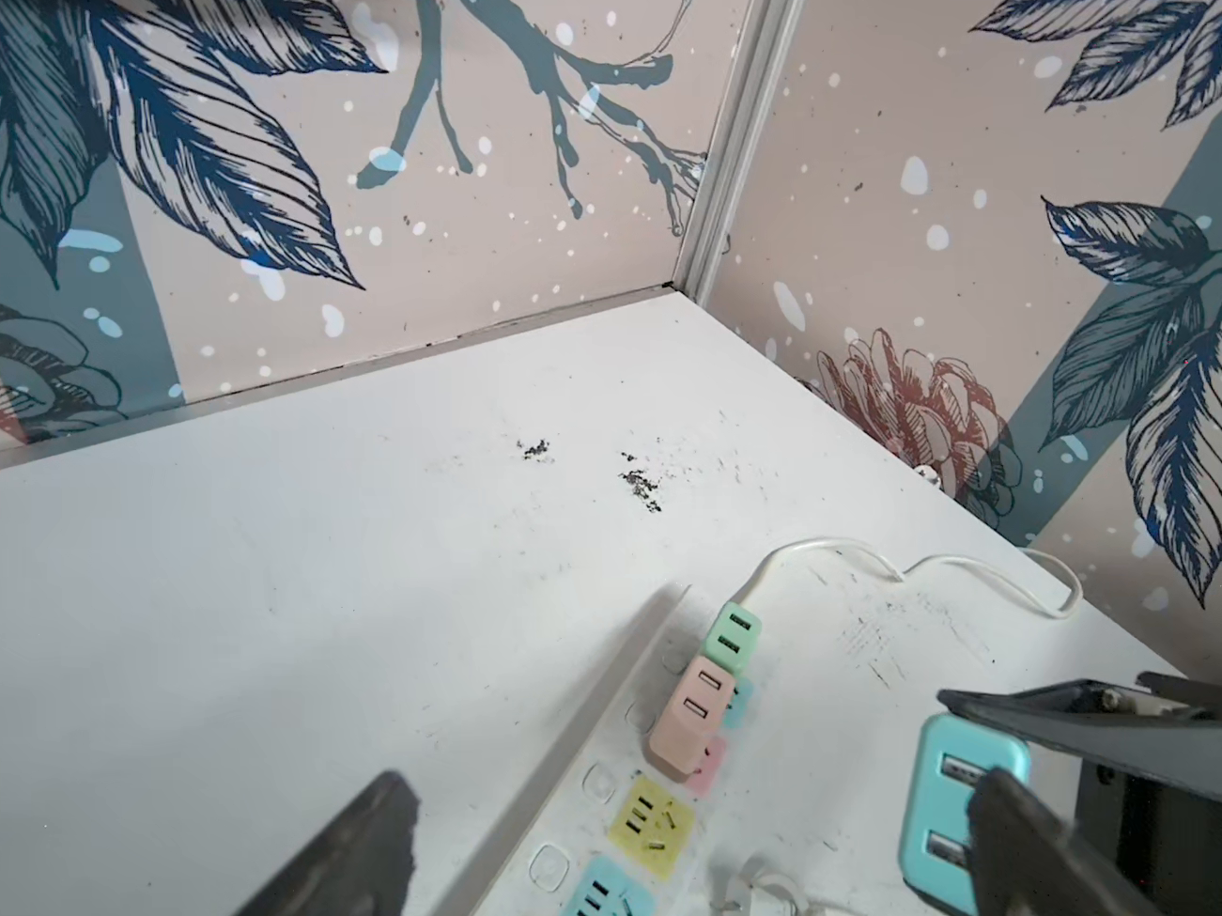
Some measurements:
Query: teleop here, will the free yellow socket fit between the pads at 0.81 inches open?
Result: no
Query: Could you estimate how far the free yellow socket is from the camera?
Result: It's 12.3 inches away.
